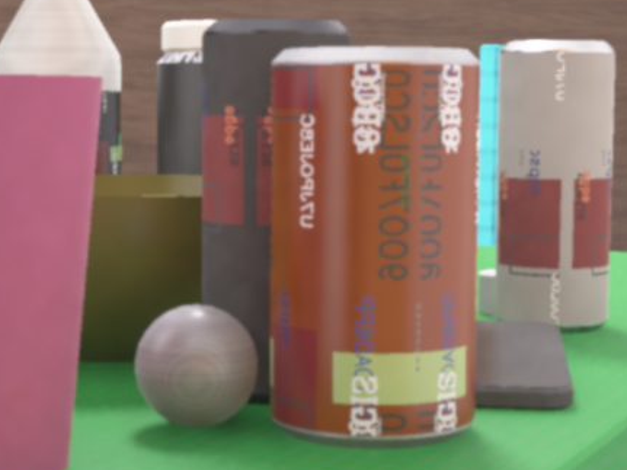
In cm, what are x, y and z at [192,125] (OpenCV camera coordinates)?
(-5.9, -5.3, 71.7)

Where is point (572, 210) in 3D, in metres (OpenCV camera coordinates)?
(0.118, -0.011, 0.670)

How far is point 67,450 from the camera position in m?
0.420

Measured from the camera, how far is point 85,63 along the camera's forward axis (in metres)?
0.773

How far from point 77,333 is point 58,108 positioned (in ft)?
0.220

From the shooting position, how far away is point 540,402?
505mm

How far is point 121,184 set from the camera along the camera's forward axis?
0.709m

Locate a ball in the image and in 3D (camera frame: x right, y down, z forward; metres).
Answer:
[197,365], at (-0.036, 0.041, 0.456)

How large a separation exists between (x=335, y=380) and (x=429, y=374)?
0.029m

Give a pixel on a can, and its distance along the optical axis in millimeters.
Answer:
[374, 245], 439 millimeters

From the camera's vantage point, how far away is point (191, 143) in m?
0.718

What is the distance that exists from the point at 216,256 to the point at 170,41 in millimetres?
239

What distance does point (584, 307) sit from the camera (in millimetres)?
676

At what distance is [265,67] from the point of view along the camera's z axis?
498 millimetres

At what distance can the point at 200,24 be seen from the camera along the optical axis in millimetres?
714

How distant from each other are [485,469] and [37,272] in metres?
0.141
